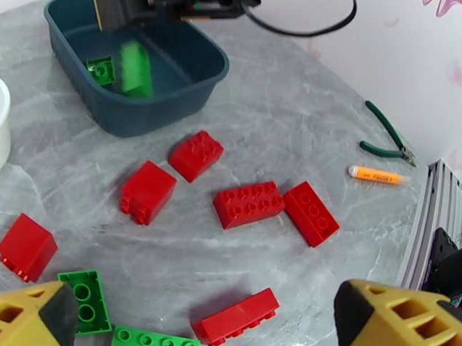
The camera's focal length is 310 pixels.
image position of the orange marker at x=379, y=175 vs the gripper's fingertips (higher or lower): higher
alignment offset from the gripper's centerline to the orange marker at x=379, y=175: right by 24.3 centimetres, then down by 11.9 centimetres
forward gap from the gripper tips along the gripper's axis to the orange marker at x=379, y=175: 26.1 centimetres
